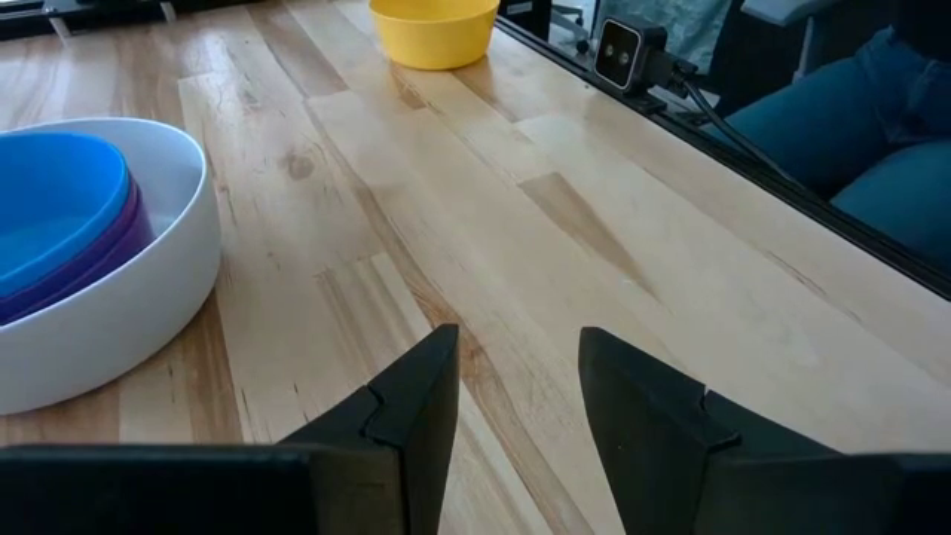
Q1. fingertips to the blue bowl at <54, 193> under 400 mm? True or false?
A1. True

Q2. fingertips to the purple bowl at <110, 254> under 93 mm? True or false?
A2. False

